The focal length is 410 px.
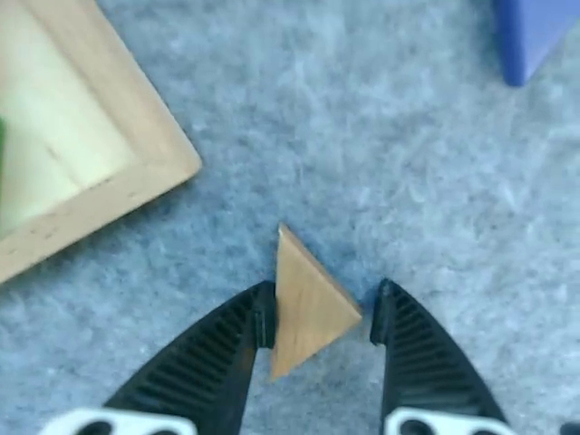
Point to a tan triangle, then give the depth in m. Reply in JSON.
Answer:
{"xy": [308, 308], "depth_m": 0.109}

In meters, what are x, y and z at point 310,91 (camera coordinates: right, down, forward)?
(0.002, -0.029, 0.094)

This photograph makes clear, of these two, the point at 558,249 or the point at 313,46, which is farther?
the point at 558,249

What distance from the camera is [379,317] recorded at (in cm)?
10.8

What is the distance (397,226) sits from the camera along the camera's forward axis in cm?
11.0

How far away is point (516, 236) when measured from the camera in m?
0.112

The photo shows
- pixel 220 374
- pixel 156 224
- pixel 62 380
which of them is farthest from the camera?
pixel 62 380

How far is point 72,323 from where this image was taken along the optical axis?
12.2 centimetres

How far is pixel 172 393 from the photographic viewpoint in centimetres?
8.2

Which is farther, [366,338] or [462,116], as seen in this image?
[366,338]

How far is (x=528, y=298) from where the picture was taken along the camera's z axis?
0.121 metres

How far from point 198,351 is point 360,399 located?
6.8 cm

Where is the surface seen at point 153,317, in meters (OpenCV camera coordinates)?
(-0.044, 0.030, 0.121)

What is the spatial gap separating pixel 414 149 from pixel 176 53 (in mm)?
60

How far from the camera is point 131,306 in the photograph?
0.392 ft

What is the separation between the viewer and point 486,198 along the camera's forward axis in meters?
0.107

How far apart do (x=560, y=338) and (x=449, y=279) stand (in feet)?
0.144

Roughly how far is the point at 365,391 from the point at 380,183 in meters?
0.073
